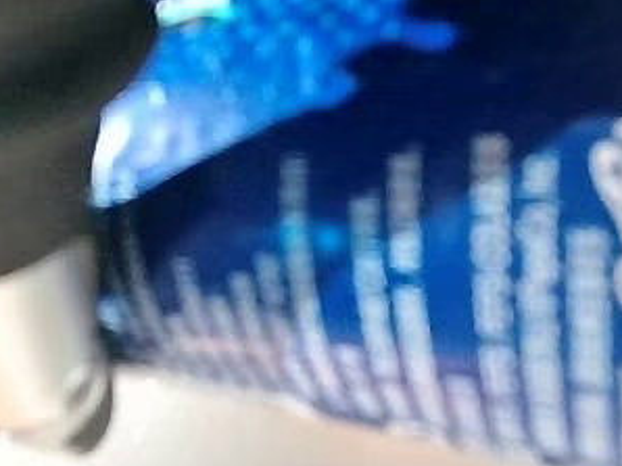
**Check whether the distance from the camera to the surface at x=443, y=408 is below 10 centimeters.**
yep

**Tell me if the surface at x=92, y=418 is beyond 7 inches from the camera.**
nope

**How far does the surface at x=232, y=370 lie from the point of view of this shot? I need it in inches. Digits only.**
3.5

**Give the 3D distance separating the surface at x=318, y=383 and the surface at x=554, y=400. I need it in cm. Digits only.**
2.7

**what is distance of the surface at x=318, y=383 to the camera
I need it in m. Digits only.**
0.082

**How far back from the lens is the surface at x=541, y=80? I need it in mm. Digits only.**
68

